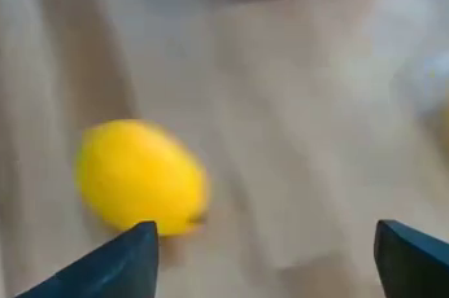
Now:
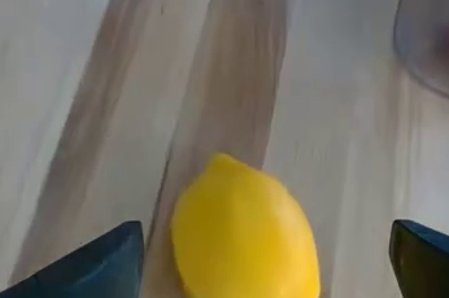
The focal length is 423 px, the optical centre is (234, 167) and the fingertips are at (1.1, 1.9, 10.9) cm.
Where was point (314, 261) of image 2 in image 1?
[189, 158]
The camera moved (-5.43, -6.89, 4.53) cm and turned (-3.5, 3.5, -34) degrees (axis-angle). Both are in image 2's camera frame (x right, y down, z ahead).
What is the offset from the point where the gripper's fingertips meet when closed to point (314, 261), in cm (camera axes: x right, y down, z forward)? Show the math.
Match in image 1: (189, 158)
Lens distortion: small
Without the rotation = (189, 158) rotated by (3.5, -3.5, 34) degrees = (184, 102)
Parallax in y = 102 - 261 = -159 px
Pixels from centre = 102 - 167 = -65 px
Depth = (focal length × move down - pixels from centre × move ahead) / parallax = (423 × (-6.89) - (-65) × 4.53) / (-159) = (-2914.47 - (-294.45)) / (-159) = -2620.02 / (-159) = 16.5 cm
Right of the camera = (x - centre x) × depth / focal length = (314 - 234) × 16.5 / 423 = 3.1 cm
Down from the camera = (y - centre y) × depth / focal length = (261 - 167) × 16.5 / 423 = 3.7 cm
Offset = (right, down, depth) - fingertips = (3.1, 3.7, 16.5) - (1.1, 1.9, 10.9) = (2.0, 1.8, 5.6) cm
Would the fingertips close on that exact spot? no
